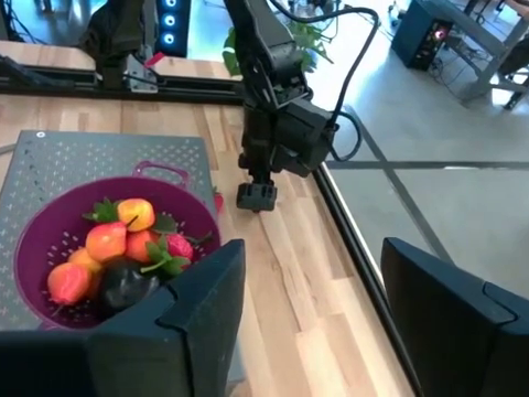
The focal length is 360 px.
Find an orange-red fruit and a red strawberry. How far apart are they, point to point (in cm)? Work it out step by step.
Orange-red fruit: at (105, 244), depth ≈ 29.1 cm
Red strawberry: at (181, 248), depth ≈ 29.3 cm
Difference across the image ≈ 6.2 cm
Depth difference = 29.3 - 29.1 = 0.2 cm
Total distance = √(difference across the image² + depth difference²) = √(6.2² + 0.2²) = 6.2 cm
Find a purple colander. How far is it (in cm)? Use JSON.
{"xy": [53, 236], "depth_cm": 29.8}
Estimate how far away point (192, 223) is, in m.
0.337
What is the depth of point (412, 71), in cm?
360.4
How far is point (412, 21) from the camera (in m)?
3.530
